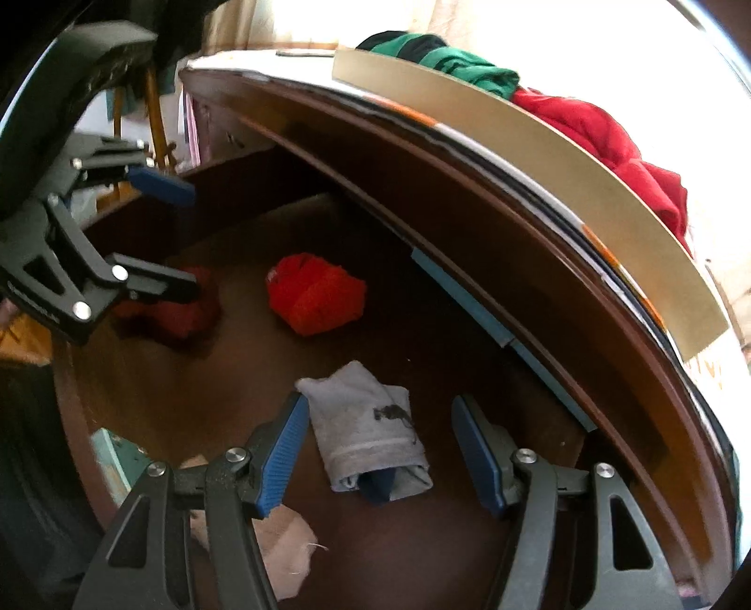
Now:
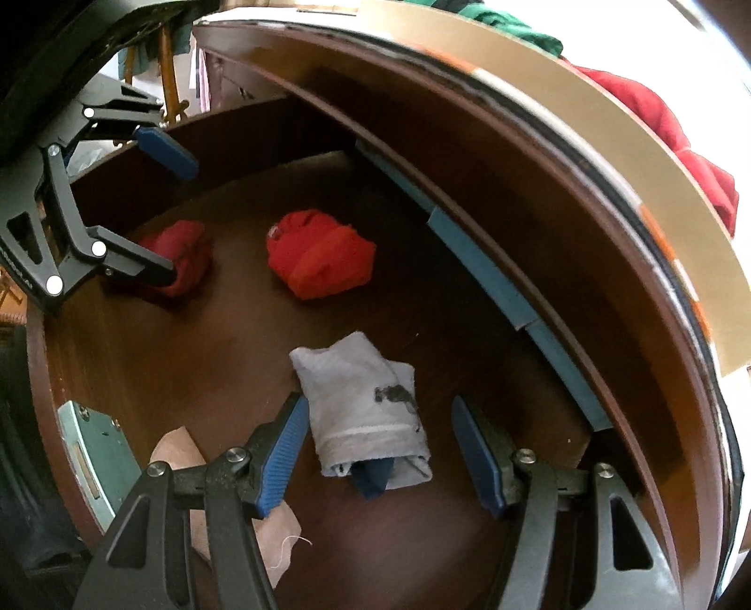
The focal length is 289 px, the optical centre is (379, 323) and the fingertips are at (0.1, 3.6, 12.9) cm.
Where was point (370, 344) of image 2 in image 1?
[366, 371]
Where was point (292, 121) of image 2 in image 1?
[280, 169]
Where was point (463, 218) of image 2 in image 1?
[438, 255]
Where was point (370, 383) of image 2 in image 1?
[369, 405]
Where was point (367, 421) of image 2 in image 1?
[369, 437]
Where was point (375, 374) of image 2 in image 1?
[373, 397]
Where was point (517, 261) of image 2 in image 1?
[487, 290]
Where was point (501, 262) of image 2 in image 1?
[475, 291]
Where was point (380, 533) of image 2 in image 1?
[390, 540]
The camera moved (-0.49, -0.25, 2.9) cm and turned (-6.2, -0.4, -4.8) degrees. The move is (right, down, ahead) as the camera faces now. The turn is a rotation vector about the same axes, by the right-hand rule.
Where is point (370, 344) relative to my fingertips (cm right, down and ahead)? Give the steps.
In image 1: (366, 371)
Lens distortion: small
Without the rotation = (366, 371) rotated by (6.2, 0.4, 4.8) degrees = (366, 338)
Parallax in y = 338 - 344 = -6 px, too small to triangulate
Depth by eye ≈ 20.8 cm
Right of the camera = (x - centre x) * depth / focal length = (370 - 379) * 20.8 / 289 = -0.6 cm
Down from the camera = (y - centre y) * depth / focal length = (344 - 323) * 20.8 / 289 = 1.5 cm
From the fingertips = (right, down, depth) - fingertips = (-0.6, 1.5, 20.8) - (0.1, 3.6, 12.9) = (-0.7, -2.1, 7.9) cm
Would closing now pinch that exact spot? no
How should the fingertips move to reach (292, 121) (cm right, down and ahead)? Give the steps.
In image 1: (280, 169)
Lens distortion: too large to triangulate
Depth by eye ≈ 19.8 cm
Right of the camera ≈ -7.6 cm
Down from the camera ≈ -17.6 cm
From the fingertips = (right, down, depth) - fingertips = (-7.6, -17.6, 19.8) - (0.1, 3.6, 12.9) = (-7.7, -21.2, 6.9) cm
Would closing now pinch that exact spot? no
